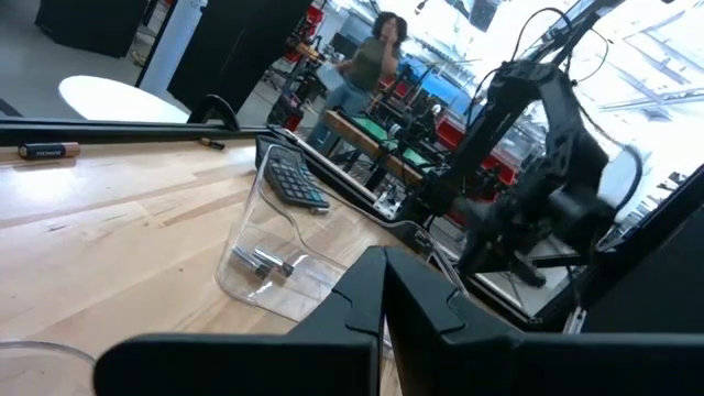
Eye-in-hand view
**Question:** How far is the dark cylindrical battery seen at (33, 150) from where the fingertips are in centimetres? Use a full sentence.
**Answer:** Measured at the fingertips, my distance to the dark cylindrical battery seen at (33, 150) is 38.4 centimetres.

